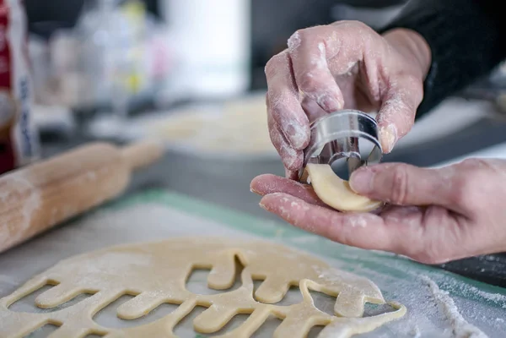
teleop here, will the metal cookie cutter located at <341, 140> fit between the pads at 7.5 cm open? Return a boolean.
True
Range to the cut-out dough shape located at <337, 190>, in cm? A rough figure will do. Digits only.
51
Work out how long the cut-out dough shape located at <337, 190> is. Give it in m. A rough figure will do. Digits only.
0.05
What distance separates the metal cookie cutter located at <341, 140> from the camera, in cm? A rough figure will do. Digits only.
53
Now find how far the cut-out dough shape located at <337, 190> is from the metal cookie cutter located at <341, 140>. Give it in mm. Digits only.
36
